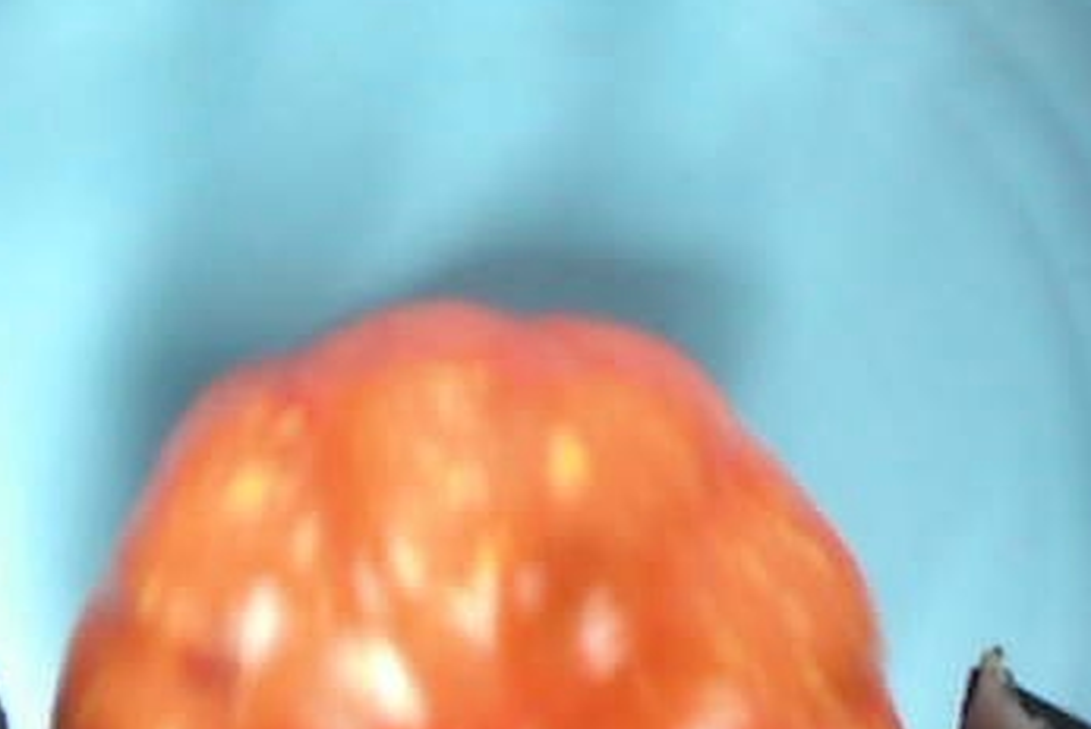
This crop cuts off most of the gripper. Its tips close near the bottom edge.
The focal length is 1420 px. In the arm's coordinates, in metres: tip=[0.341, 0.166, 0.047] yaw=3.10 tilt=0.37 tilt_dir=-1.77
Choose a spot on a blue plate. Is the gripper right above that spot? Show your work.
Blue plate: at (96, 39)
Where the gripper would land: (487, 706)
Offset right in the picture ≈ -0.043 m
Offset up in the picture ≈ 0.069 m
Picture right, in the arm's axes = (cos(yaw), sin(yaw)) = (cos(3.10), sin(3.10)) = (-0.999, 0.042)
Picture up, in the arm's axes = (-sin(yaw), cos(yaw)) = (-0.042, -0.999)
Move = offset right · picture right + offset up · picture up = -0.043 · (-0.999, 0.042) + 0.069 · (-0.042, -0.999) = (0.040, -0.071) m
New position = tip + move = (0.341, 0.166) + (0.040, -0.071) = (0.381, 0.095) m
Distance to move = √(0.040² + (-0.071)²) = 0.081 m
Lined up (within 0.02 m)? 0.081 ≥ 0.02, so no
